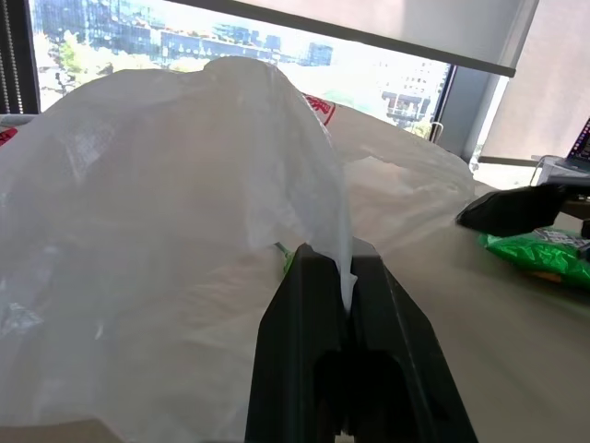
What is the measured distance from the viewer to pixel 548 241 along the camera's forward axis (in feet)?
1.11

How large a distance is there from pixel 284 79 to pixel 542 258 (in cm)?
31.8

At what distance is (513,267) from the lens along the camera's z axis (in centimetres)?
34.8

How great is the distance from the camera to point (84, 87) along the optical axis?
4.63 inches

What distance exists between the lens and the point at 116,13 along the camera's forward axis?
0.79 metres

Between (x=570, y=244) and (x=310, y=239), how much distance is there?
0.36 metres

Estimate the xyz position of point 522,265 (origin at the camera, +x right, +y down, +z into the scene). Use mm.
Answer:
(206, 39, 328)

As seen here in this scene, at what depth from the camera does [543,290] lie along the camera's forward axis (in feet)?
1.04

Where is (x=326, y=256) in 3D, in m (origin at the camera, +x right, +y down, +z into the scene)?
(0.007, 0.007, 0.076)

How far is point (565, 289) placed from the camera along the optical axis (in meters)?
0.33

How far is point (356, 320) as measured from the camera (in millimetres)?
64

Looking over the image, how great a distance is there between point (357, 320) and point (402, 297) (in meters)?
0.01

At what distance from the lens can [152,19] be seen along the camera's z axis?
83.0 centimetres

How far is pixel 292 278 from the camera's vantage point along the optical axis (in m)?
0.07

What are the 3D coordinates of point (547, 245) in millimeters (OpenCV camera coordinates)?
(229, 21, 329)
